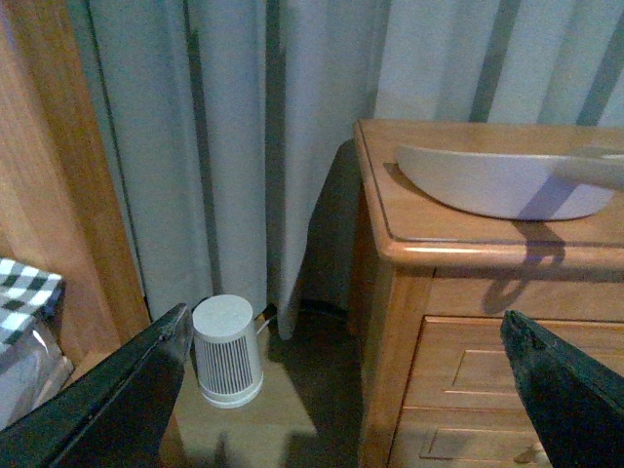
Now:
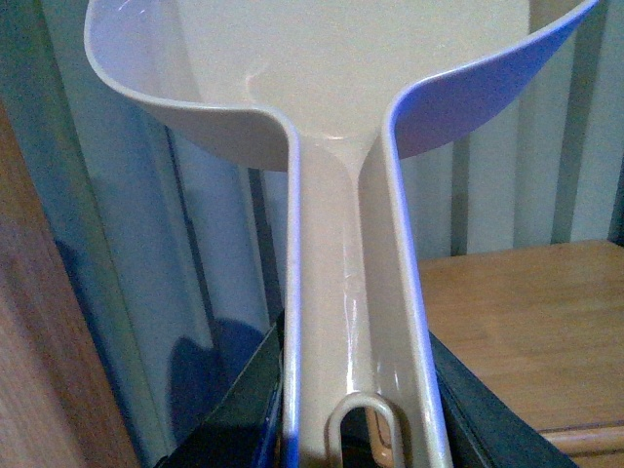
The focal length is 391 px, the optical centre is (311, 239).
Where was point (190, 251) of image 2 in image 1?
[191, 76]
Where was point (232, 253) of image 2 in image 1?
[238, 83]
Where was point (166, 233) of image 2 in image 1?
[165, 48]
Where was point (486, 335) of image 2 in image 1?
hidden
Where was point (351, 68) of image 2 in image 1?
out of view
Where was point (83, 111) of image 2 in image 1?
out of view
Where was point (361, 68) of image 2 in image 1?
out of view
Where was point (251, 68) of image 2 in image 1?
out of view
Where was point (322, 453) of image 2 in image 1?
out of view
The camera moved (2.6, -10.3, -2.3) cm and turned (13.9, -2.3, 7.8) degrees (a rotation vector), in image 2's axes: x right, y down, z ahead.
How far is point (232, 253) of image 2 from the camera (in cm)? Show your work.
Same point in image 1: (238, 83)
Lens distortion: small
With the camera's turn undone = (238, 83) rotated by (-13.9, 2.3, -7.8) degrees = (245, 195)
Parallax in y = 195 - 253 = -58 px
Pixels from centre = 195 - 239 = -44 px
Depth = (focal length * move down - pixels from centre * move ahead) / parallax = (391 * (-10.3) - (-44) * (-2.3)) / (-58) = (-4027.3 - 101.2) / (-58) = -4128.5 / (-58) = 71.2 cm
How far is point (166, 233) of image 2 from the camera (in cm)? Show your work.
Same point in image 1: (165, 48)
Lens distortion: small
With the camera's turn undone = (165, 48) rotated by (-13.9, 2.3, -7.8) degrees = (177, 174)
Parallax in y = 174 - 233 = -59 px
Pixels from centre = 174 - 239 = -65 px
Depth = (focal length * move down - pixels from centre * move ahead) / parallax = (391 * (-10.3) - (-65) * (-2.3)) / (-59) = (-4027.3 - 149.5) / (-59) = -4176.8 / (-59) = 70.8 cm
